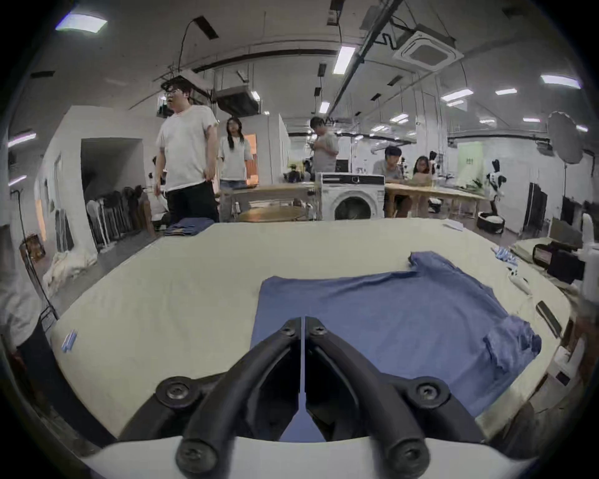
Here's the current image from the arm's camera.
* **which nearer the surface at (392, 250) vs the surface at (273, 160):** surface at (392, 250)
* **which nearer the surface at (163, 297) vs the surface at (267, 149):** surface at (163, 297)
* **which nearer the surface at (197, 316) vs the surface at (304, 240):** surface at (197, 316)
* **depth of the surface at (166, 305) (centimeters):** 36.2
